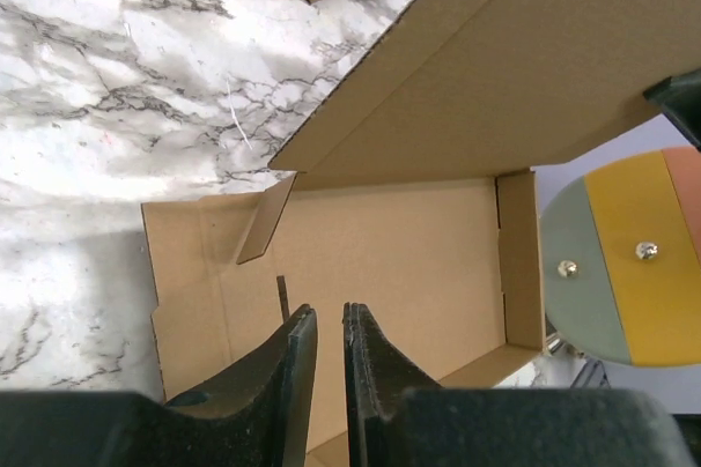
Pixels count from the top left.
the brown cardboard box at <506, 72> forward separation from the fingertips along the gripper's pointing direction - 7.1 cm
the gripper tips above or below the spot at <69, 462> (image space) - Above
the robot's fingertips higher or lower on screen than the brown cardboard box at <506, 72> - Lower
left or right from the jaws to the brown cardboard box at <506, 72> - Right
